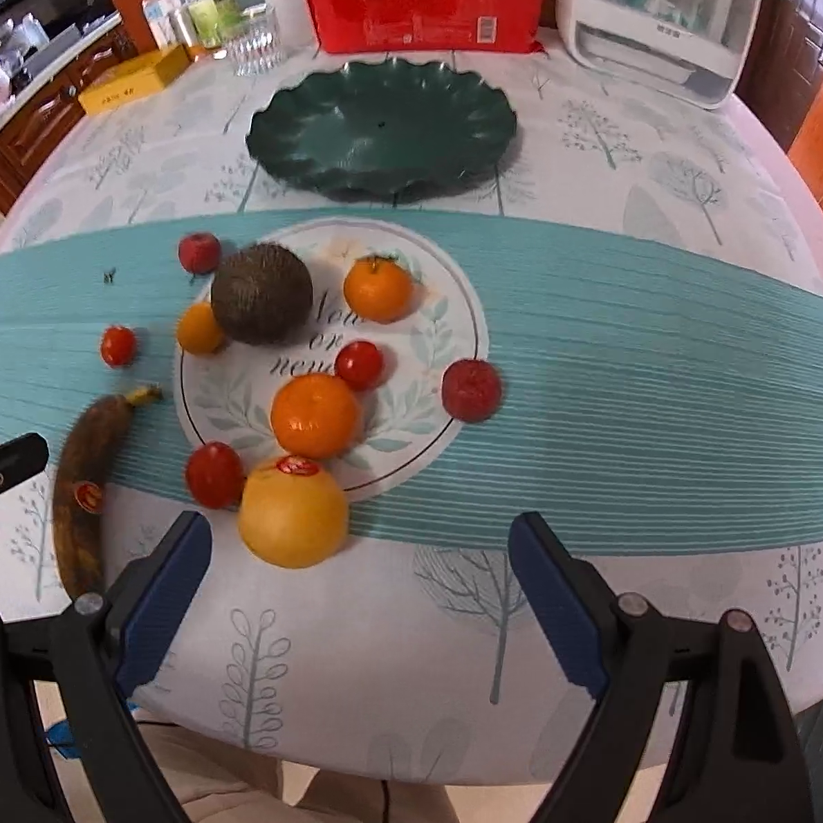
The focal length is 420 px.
Prompt: Trimming the picture strip by strip from its bottom, does the red tomato @ (214, 468) survive longer than the dark bumpy avocado?
Response: no

Prompt: If the red tomato @ (214, 468) were spun around to face directly toward the small red fruit @ (471, 387), which side of the picture would it be facing, right or left?
Response: right

Prompt: If you stood facing the lens, would the dark bumpy avocado be on your right compared to the small red fruit @ (471, 387)?
Response: yes

